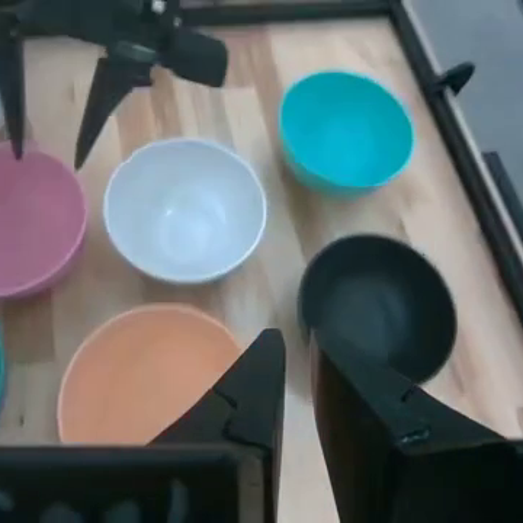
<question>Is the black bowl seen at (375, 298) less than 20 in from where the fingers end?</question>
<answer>yes</answer>
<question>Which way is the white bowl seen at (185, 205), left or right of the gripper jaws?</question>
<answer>left</answer>
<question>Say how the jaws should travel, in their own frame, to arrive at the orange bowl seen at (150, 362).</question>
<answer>4.0 in left, 6.9 in down, 10.7 in forward</answer>
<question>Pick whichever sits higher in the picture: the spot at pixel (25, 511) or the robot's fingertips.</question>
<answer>the robot's fingertips</answer>
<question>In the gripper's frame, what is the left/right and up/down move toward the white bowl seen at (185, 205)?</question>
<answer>3.1 in left, 2.4 in down</answer>
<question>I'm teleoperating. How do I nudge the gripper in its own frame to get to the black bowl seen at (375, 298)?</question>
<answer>4.7 in right, 5.9 in down, 13.7 in forward</answer>
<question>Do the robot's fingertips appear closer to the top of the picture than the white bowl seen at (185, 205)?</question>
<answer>no</answer>
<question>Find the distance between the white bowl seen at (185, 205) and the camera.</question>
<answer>19.6 in</answer>
